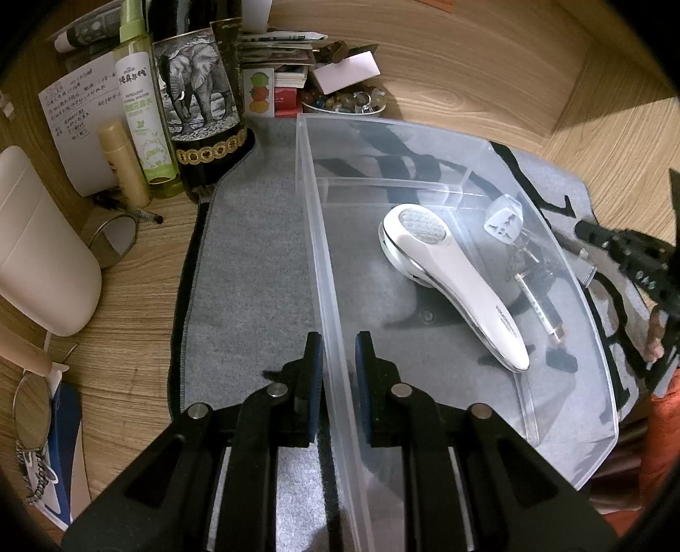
Input: What's the range from the camera to the spot at [266, 198]?
(A) 21.0 centimeters (B) 42.4 centimeters
Output: (A)
Input: Estimate the camera's range to the white plug adapter at [503, 218].
(A) 17.9 centimeters (B) 36.5 centimeters
Output: (A)
Input: Estimate how far from the lens the grey felt mat at [246, 254] is.
(A) 18.3 centimeters (B) 59.7 centimeters (C) 107.9 centimeters (D) 33.1 centimeters
Output: (A)
Input: What's the spatial distance between the spot at [292, 125] and the grey felt mat at [246, 254]?
(A) 51.0 centimeters (B) 8.1 centimeters (C) 27.6 centimeters (D) 15.0 centimeters
Output: (D)
